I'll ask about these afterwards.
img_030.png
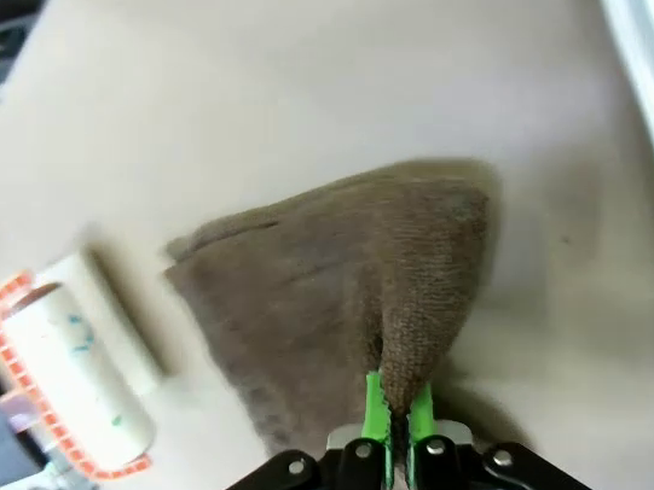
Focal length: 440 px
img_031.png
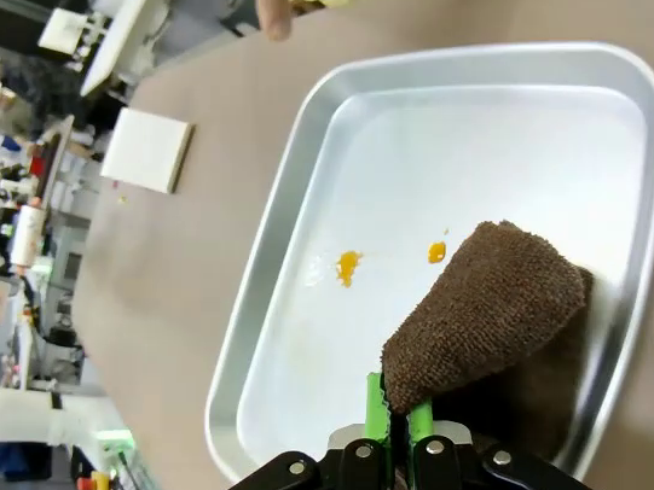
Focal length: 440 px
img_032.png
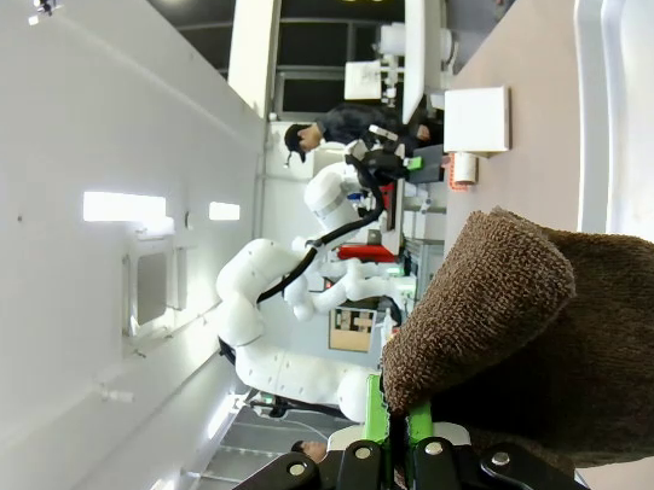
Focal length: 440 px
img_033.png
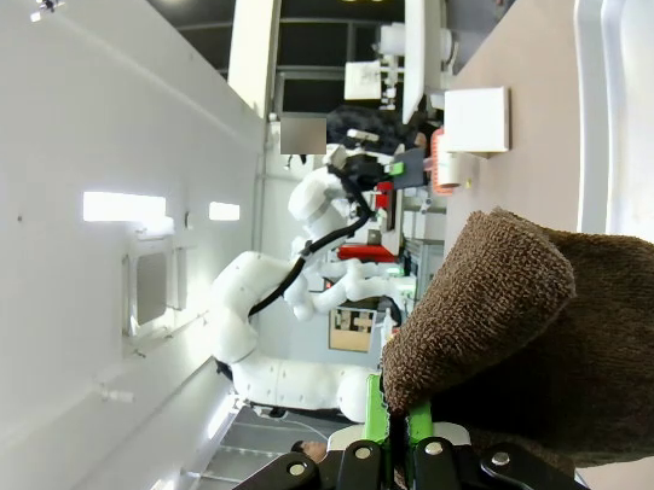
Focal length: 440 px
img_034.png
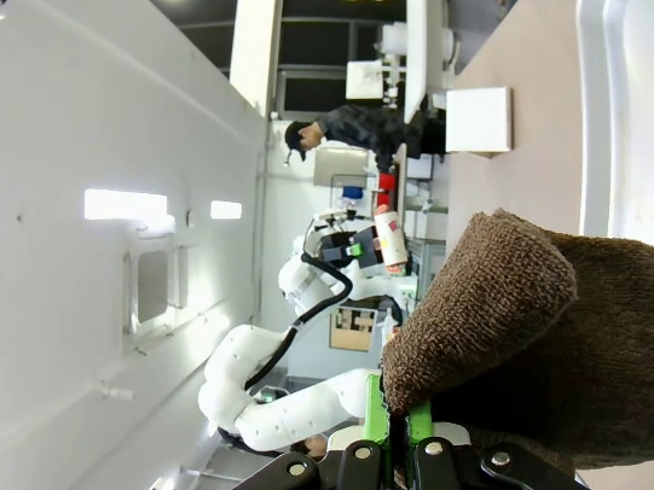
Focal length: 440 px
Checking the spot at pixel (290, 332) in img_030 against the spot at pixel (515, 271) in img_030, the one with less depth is the spot at pixel (515, 271) in img_030.
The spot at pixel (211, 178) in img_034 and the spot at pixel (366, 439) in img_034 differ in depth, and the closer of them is the spot at pixel (366, 439) in img_034.
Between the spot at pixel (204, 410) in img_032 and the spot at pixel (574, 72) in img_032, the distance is four hundred fifty-two centimetres.
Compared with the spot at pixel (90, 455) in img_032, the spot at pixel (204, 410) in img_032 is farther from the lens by two hundred one centimetres.
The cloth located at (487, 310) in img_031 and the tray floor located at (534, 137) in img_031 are seventeen centimetres apart.
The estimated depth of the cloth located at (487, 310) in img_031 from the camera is twelve centimetres.
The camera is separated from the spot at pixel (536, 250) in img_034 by ten centimetres.
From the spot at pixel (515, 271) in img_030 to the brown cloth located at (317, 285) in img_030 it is seven centimetres.
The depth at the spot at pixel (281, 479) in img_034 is nine centimetres.
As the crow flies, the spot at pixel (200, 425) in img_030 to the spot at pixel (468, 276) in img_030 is twenty-three centimetres.
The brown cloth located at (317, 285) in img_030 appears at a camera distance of seventeen centimetres.
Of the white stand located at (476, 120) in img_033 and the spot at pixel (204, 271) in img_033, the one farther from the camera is the spot at pixel (204, 271) in img_033.
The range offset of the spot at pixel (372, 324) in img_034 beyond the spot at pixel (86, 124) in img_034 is one hundred two centimetres.
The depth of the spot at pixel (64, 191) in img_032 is two hundred nine centimetres.
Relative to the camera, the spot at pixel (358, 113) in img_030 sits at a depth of fourteen centimetres.
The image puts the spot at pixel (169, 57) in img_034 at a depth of three hundred twenty-three centimetres.
